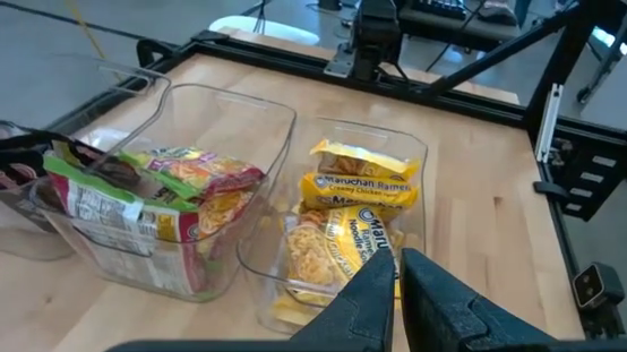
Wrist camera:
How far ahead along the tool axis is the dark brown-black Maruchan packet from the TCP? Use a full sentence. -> The forward distance from the fingertips along the tool axis to the dark brown-black Maruchan packet is 23.0 centimetres.
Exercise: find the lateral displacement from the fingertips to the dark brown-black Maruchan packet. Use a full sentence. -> Taken left-right from the claw, the dark brown-black Maruchan packet is located 31.5 centimetres to the left.
